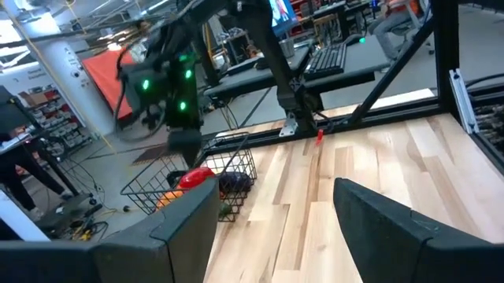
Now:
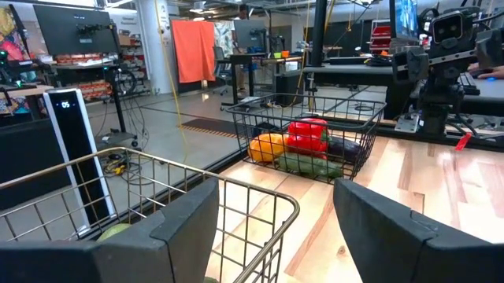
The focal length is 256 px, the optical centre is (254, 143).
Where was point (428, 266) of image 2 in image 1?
on the gripper
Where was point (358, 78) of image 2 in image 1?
[252, 85]
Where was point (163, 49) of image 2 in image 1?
[85, 91]
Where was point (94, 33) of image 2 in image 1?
out of view
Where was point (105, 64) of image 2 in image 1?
[24, 139]
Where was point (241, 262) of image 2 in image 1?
out of view
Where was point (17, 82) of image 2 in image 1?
out of view
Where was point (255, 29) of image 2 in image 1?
hidden
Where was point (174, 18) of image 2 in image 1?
[84, 55]
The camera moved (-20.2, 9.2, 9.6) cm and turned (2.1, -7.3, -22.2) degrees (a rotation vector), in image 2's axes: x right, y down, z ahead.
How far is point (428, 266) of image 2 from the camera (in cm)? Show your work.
Match in image 1: it moves with the camera, so can't triangulate
Depth by eye: about 5.5 cm
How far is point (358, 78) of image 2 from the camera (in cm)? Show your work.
Match in image 1: (252, 85)
Lens distortion: small
Without the rotation = (252, 85) rotated by (-2.1, 7.3, 22.2) degrees = (304, 104)
Shift in x = 304 - 358 = -54 px
Pixels from centre = 304 - 254 = 50 px
Depth = (focal length * move right - pixels from centre * move ahead) / shift = (256 * (-20.2) - 50 * 9.6) / (-54) = (-5171.2 - 480) / (-54) = -5651.2 / (-54) = 104.7 cm
